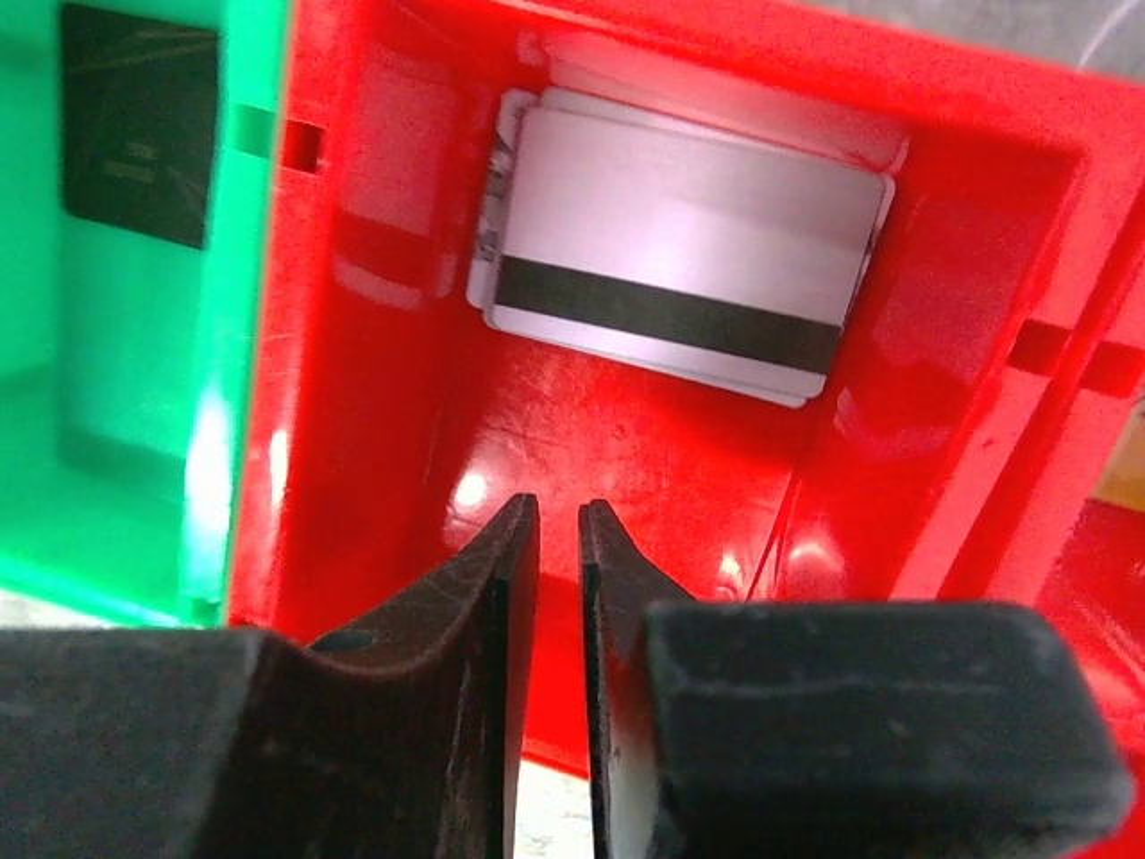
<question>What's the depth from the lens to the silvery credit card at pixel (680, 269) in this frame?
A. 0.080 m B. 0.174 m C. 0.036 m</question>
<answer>B</answer>
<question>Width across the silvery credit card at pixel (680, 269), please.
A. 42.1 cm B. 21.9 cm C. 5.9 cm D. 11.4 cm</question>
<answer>C</answer>
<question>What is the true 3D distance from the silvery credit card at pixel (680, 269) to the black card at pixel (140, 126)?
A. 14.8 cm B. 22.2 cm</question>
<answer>A</answer>
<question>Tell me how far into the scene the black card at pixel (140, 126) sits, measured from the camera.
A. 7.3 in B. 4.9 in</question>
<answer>A</answer>
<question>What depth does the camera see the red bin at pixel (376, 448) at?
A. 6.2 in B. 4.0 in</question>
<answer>A</answer>
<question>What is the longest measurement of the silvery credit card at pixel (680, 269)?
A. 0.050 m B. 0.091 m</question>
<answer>B</answer>
